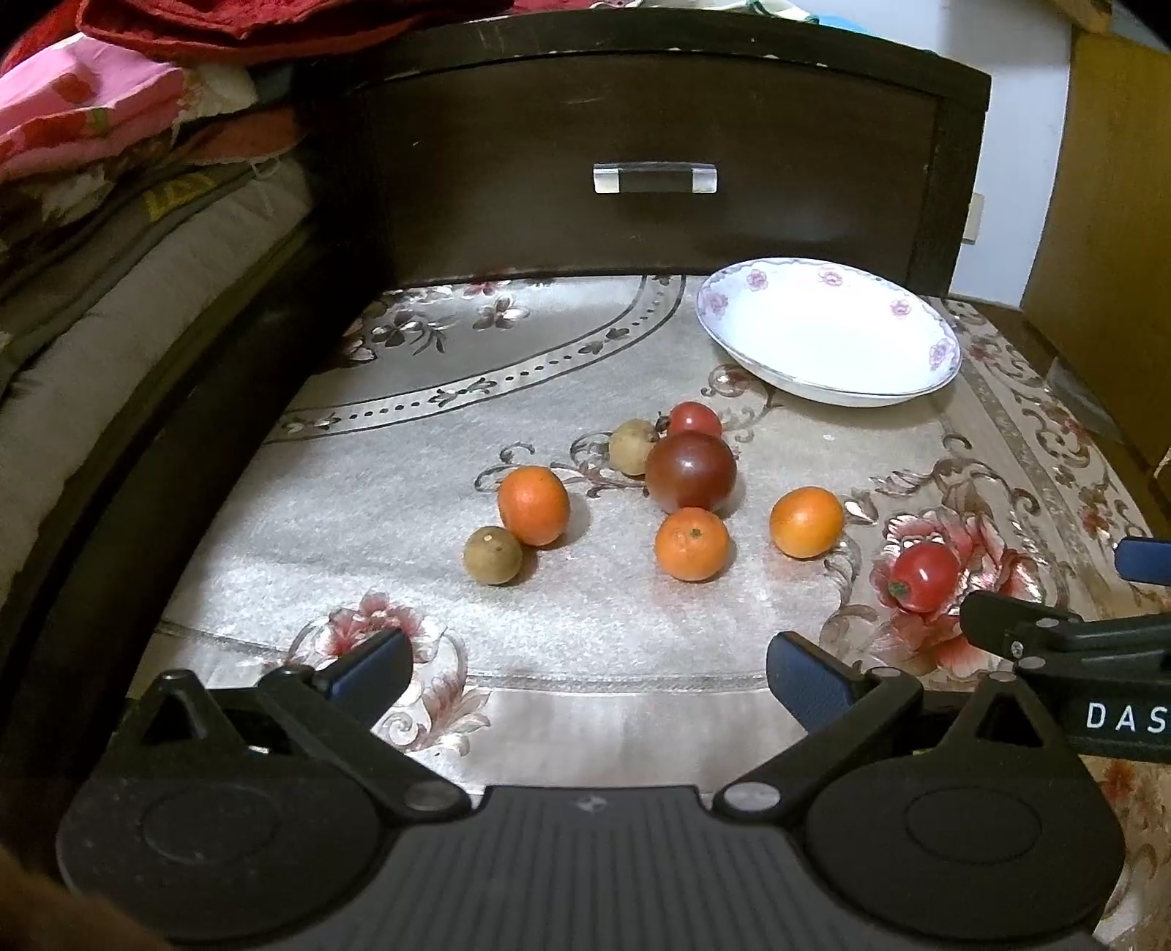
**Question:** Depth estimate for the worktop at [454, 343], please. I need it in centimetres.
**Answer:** 37.2

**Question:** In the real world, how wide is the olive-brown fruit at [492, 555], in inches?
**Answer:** 1.0

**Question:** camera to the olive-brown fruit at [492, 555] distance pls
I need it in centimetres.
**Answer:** 21.9

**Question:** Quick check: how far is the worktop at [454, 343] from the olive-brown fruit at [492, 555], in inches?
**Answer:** 8.4

